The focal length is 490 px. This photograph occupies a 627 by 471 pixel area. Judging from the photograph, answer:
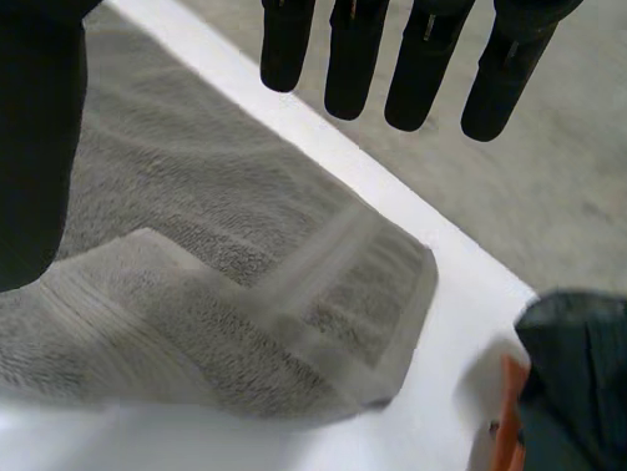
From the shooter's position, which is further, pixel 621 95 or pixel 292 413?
pixel 621 95

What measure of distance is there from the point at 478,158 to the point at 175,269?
430 mm

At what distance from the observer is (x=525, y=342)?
0.847 feet

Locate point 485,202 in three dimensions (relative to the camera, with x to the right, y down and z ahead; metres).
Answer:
(0.200, -0.038, 0.592)

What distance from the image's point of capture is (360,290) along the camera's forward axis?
356mm

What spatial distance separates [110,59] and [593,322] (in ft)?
1.33

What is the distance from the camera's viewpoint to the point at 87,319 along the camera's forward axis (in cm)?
20.5

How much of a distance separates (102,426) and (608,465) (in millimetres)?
205

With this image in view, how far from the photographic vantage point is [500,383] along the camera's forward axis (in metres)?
0.37

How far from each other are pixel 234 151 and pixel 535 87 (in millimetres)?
338

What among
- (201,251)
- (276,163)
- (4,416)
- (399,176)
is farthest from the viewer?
(399,176)

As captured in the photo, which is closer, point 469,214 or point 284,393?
point 284,393

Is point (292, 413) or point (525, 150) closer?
point (292, 413)

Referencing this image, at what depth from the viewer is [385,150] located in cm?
62.8

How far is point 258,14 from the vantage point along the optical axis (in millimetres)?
660

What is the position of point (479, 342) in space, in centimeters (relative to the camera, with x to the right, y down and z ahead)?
(13.2, 8.5, 40.1)

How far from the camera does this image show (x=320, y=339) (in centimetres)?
28.7

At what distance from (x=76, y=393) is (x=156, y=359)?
3.9 centimetres

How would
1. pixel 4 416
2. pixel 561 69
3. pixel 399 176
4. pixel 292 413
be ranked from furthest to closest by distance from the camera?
pixel 399 176 > pixel 561 69 > pixel 292 413 > pixel 4 416

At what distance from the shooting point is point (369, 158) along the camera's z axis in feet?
2.06

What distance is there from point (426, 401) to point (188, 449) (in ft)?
0.53

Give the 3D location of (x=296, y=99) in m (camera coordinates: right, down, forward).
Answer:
(-0.024, -0.178, 0.645)

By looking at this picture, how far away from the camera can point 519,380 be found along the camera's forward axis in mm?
343
